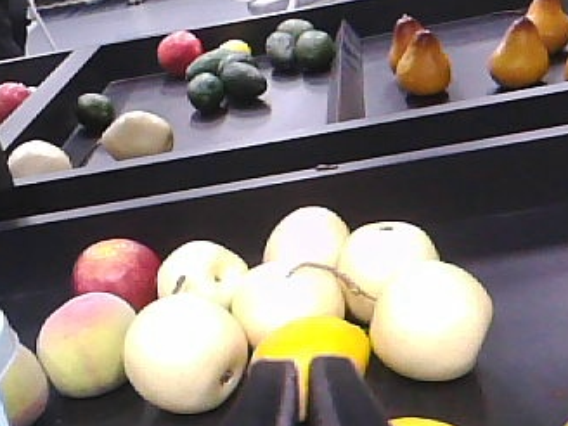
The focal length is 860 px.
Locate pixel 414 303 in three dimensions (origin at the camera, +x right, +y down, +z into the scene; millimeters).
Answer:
(86, 60, 565)

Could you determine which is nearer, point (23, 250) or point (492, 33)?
point (23, 250)

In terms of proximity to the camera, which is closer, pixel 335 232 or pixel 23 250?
pixel 335 232

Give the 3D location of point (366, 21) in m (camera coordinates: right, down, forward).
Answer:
(0.148, -0.345, 1.542)

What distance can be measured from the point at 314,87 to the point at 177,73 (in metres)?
0.309

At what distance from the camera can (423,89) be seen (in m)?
1.160

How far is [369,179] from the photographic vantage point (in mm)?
796

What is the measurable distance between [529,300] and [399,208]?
0.595 feet

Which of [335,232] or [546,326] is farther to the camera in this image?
[335,232]

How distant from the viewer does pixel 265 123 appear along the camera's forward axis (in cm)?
120.1

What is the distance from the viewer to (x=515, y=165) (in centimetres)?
78.9

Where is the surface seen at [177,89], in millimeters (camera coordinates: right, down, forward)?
(-180, -208, 1446)

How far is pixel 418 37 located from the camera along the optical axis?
114.3 cm

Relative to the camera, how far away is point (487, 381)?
22.77 inches

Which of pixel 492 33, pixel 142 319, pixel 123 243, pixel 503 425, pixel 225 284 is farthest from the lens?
pixel 492 33

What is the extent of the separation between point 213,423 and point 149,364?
0.062 meters

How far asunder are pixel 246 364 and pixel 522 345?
19.7 centimetres

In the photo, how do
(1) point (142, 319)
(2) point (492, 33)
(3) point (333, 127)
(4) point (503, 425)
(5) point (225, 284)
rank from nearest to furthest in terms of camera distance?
(4) point (503, 425), (1) point (142, 319), (5) point (225, 284), (3) point (333, 127), (2) point (492, 33)

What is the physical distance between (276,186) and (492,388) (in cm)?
30.8

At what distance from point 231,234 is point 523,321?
301 mm

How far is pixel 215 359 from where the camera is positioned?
58.5 cm

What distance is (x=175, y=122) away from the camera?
1.281 m

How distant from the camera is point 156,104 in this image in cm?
137.6
